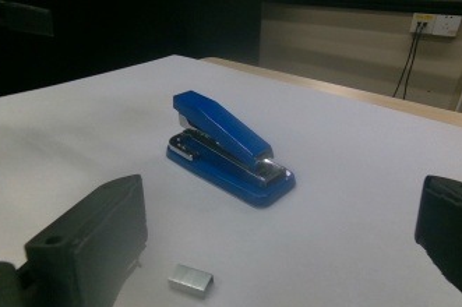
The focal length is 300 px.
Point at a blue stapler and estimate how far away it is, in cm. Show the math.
Position in the image: (218, 150)
Edge pixels: (211, 182), (242, 125)
Size in the image = √((242 − 211)² + (182 − 125)²) = 65 px
True size ≈ 5.7 cm
Distance = focal length × true size / size in the image = 300 × 5.7 / 65 = 26.3 cm
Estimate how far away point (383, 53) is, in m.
1.369
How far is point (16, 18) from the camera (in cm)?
28.2
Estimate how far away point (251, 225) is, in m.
0.225
